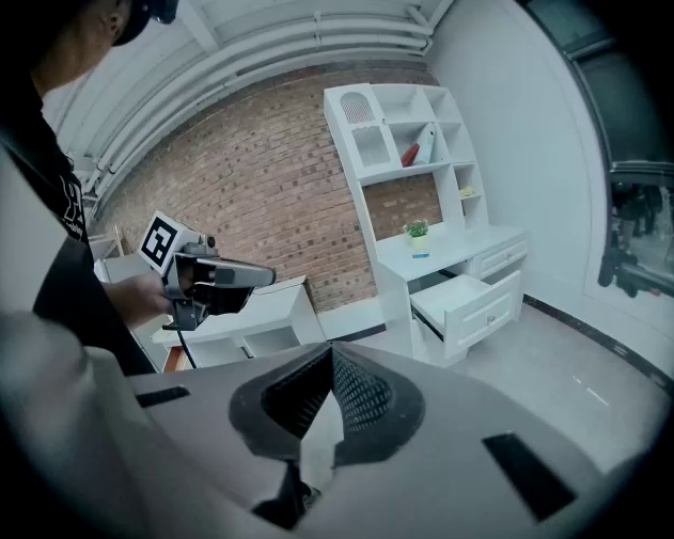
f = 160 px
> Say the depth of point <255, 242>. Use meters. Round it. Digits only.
1.21
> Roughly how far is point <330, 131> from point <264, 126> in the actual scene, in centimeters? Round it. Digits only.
55
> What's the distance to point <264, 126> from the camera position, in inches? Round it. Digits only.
38
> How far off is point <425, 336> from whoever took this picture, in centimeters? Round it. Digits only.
69
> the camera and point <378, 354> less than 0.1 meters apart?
Yes.
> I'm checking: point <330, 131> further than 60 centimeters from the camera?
Yes.
